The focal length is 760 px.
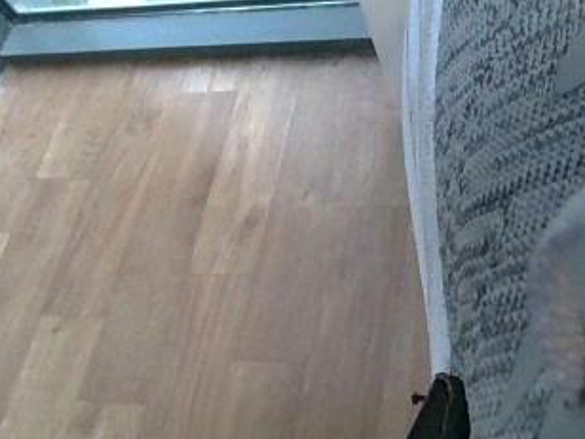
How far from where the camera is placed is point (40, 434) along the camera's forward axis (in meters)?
0.980

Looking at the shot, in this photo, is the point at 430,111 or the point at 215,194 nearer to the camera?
the point at 430,111

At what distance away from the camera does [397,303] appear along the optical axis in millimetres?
915

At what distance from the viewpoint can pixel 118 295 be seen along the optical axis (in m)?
1.054

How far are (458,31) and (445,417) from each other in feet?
0.172

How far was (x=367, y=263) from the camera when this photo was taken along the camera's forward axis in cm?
95.6

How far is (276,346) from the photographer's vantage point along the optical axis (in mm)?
938

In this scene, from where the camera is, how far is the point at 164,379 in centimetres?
96.4

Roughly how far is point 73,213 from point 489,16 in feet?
3.658

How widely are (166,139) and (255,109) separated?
142 millimetres

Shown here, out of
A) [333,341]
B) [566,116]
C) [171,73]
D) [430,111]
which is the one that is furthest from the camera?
[171,73]

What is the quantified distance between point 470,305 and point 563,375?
0.021 metres

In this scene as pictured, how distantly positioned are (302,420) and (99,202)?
47.2 cm

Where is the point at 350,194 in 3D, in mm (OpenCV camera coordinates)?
(79, -33, 1018)

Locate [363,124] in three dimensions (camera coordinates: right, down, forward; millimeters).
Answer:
(102, -134, 1072)

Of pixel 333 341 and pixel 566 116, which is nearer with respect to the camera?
pixel 566 116

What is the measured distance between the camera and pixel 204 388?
3.085 feet

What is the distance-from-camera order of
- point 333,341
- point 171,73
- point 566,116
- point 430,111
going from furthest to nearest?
point 171,73 → point 333,341 → point 430,111 → point 566,116

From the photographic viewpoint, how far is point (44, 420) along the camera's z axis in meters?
0.988

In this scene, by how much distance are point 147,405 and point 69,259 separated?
26.9cm

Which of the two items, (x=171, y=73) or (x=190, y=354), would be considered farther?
(x=171, y=73)

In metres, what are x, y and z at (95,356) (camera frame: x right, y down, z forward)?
(-0.249, 0.176, 1.014)

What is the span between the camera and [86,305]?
106.2cm
